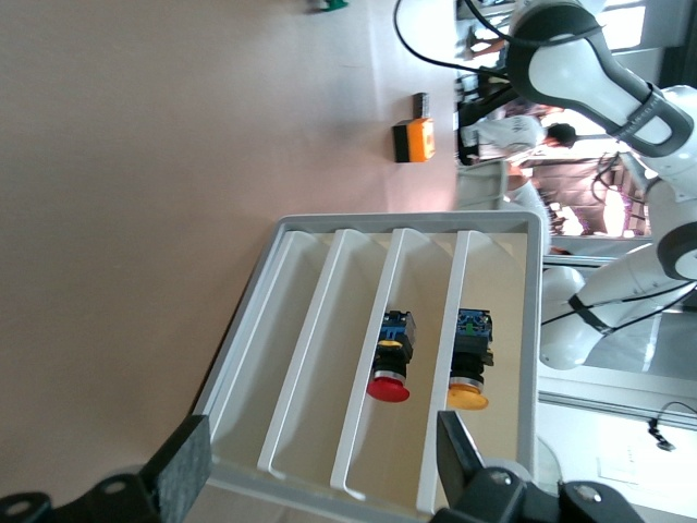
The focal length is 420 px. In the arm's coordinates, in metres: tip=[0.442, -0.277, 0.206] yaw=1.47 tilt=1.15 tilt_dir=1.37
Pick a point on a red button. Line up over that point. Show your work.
Red button: pixel (386, 389)
Where the gripper would land: (10, 349)
Error right in the image ≈ 0.185 m
Error up in the image ≈ -0.078 m
Image right, in the arm's axes = (cos(yaw), sin(yaw)) = (cos(1.47), sin(1.47)) = (0.101, 0.995)
Image up, in the arm's axes = (-sin(yaw), cos(yaw)) = (-0.995, 0.101)
Move = error right * image right + error up * image up = 0.185 * (0.101, 0.995) + (-0.078) * (-0.995, 0.101) = (0.096, 0.176) m
New position = tip + move = (0.442, -0.277) + (0.096, 0.176) = (0.538, -0.101) m
Distance to move = sqrt(0.096^2 + 0.176^2) = 0.200 m
Lined up to begin with (within 0.02 m)? 0.200 >= 0.02, so no
